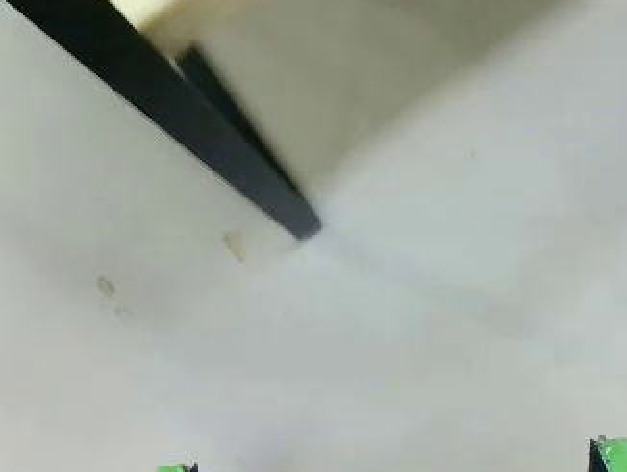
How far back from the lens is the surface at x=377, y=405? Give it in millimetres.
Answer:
251 millimetres
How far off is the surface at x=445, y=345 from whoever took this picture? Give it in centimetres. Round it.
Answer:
25 centimetres
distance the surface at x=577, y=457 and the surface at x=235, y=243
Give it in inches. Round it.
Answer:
6 inches
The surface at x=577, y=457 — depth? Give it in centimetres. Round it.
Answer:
23 centimetres
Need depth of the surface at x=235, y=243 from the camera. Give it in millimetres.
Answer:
274 millimetres
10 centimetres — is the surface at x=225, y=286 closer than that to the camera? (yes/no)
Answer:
no
